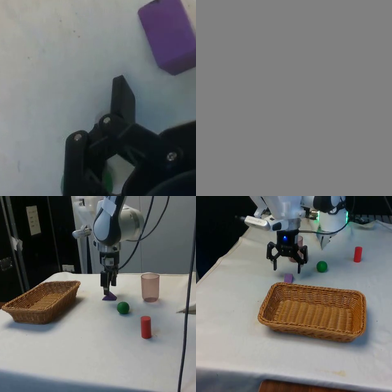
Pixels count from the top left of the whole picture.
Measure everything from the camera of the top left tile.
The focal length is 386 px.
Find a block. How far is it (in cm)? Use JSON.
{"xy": [171, 32], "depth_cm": 24.5}
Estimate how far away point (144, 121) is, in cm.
31.6
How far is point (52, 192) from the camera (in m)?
0.37
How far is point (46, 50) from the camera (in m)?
0.28
